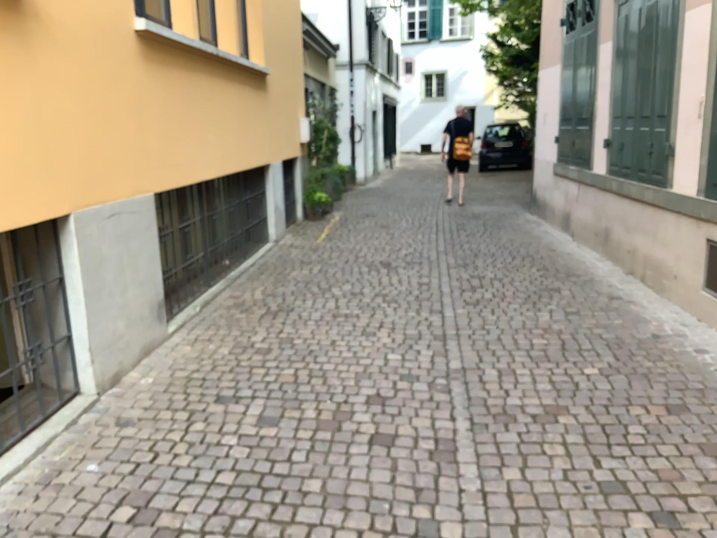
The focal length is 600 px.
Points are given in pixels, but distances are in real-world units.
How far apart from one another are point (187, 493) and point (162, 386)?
110cm

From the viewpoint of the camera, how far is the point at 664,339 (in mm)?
4074

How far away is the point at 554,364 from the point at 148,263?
2657 mm

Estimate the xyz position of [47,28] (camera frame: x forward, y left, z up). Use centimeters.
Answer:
(287, 145, 115)

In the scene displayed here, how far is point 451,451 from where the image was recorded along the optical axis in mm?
2807

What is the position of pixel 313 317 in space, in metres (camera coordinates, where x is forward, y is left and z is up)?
(4.70, 0.30, -0.37)

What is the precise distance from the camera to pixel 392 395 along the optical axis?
3375 mm

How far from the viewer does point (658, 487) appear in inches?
96.9

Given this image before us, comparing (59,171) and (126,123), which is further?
(126,123)

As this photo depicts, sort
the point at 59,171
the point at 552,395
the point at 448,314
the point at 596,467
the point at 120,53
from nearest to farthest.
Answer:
the point at 596,467 < the point at 59,171 < the point at 552,395 < the point at 120,53 < the point at 448,314

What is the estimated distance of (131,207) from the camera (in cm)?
367

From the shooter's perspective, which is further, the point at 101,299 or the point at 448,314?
the point at 448,314

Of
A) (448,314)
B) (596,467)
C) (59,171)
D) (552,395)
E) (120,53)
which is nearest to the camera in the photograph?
(596,467)

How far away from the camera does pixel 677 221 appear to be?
4.89 metres

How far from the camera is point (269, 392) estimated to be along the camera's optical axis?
3.41 m

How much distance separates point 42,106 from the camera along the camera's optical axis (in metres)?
2.83

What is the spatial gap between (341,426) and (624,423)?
4.57 ft

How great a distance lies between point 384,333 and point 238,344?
40.6 inches

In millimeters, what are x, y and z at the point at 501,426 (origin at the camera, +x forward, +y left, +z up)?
(3018, -745, -783)

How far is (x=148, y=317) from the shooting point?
3926 mm

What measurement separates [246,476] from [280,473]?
144 millimetres

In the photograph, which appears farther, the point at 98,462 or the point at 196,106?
the point at 196,106

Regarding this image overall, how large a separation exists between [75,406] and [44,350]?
337 mm
